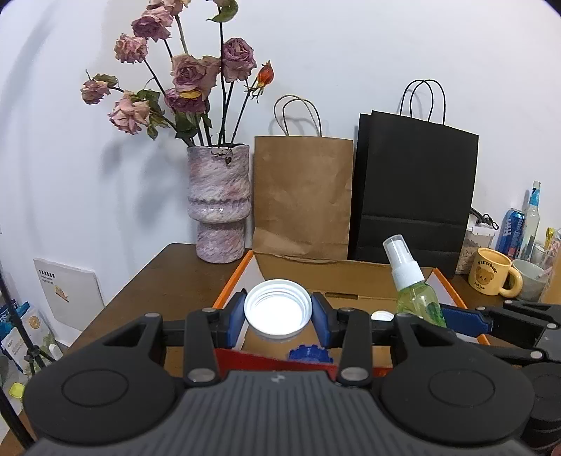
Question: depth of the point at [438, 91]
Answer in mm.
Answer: 468 mm.

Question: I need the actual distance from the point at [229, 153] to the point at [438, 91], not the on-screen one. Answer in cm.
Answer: 50.7 cm.

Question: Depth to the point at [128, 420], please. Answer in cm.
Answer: 3.7 cm.

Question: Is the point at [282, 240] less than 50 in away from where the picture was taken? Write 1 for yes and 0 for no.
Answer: 1

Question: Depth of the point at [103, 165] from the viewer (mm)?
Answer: 595 mm.

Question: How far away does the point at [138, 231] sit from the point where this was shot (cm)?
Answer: 65.4 cm.

